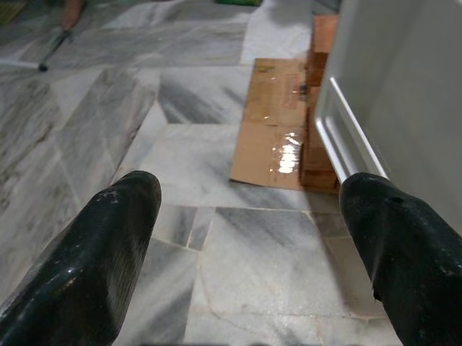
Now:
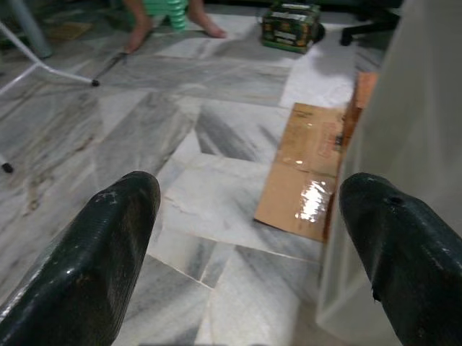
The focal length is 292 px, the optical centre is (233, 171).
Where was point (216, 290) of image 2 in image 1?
[203, 252]
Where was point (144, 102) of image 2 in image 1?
[100, 81]
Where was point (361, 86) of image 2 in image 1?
[317, 30]
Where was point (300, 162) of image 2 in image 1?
[268, 117]
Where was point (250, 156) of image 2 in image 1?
[217, 118]
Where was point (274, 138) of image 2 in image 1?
[239, 97]
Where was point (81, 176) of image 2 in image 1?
[48, 166]
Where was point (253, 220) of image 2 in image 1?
[229, 180]
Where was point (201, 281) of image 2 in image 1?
[187, 247]
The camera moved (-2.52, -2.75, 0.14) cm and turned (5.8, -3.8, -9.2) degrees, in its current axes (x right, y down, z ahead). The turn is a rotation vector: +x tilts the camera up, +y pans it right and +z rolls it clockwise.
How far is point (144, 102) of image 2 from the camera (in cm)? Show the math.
Same point in image 1: (100, 81)
Lens distortion: small
With the camera's turn undone = (100, 81) rotated by (-5.8, 3.8, 9.2) degrees = (139, 97)
Disparity in x = 139 − 144 = -5 px, too small to triangulate
Depth ≈ 129.2 cm
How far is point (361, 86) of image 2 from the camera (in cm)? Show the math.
Same point in image 1: (317, 30)
Lens distortion: small
With the camera's turn undone = (317, 30) rotated by (-5.8, 3.8, 9.2) degrees = (353, 78)
Disparity in x = 353 − 361 = -8 px, too small to triangulate
Depth ≈ 98.2 cm
